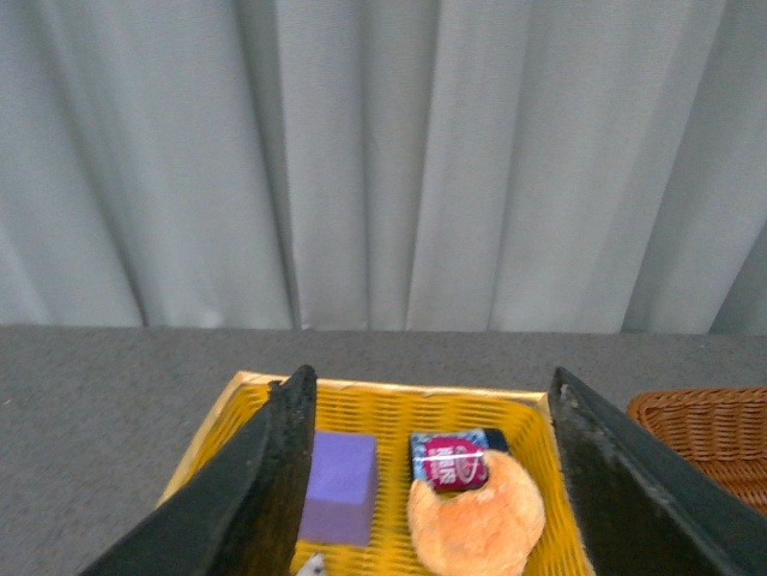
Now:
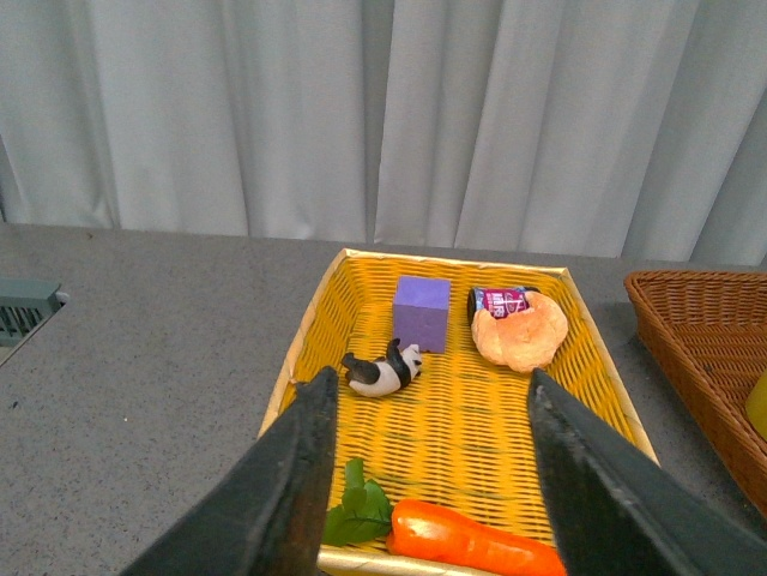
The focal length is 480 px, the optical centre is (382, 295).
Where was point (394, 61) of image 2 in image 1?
[290, 110]
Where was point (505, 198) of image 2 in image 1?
[466, 273]
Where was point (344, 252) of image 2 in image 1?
[239, 378]
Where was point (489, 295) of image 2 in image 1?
[433, 452]
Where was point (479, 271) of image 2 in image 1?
[425, 400]
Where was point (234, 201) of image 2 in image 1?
[114, 288]
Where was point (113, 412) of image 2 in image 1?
out of view
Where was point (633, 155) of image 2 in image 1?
[635, 211]
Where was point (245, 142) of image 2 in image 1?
[116, 214]
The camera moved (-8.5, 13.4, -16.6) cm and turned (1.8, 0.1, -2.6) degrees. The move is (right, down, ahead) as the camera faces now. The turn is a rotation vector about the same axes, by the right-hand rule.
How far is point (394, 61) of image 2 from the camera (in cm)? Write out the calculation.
Match in image 1: (290, 110)
Lens distortion: small
Without the rotation = (290, 110) rotated by (-1.8, -0.1, 2.6) degrees = (298, 123)
Parallax in x = 298 - 394 = -96 px
Pixels from centre = 298 - 382 = -84 px
Depth = (focal length * move right - pixels from centre * move ahead) / parallax = (480 * (-8.5) - (-84) * (-16.6)) / (-96) = (-4080 - 1394.4) / (-96) = -5474.4 / (-96) = 57.0 cm
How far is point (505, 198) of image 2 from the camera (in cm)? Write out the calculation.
Match in image 1: (466, 273)
Lens distortion: small
Without the rotation = (466, 273) rotated by (-1.8, -0.1, 2.6) degrees = (466, 292)
Parallax in y = 292 - 198 = 94 px
Pixels from centre = 292 - 295 = -3 px
Depth = (focal length * move down - pixels from centre * move ahead) / parallax = (480 * 13.4 - (-3) * (-16.6)) / 94 = (6432 - 49.8) / 94 = 6382.2 / 94 = 67.9 cm
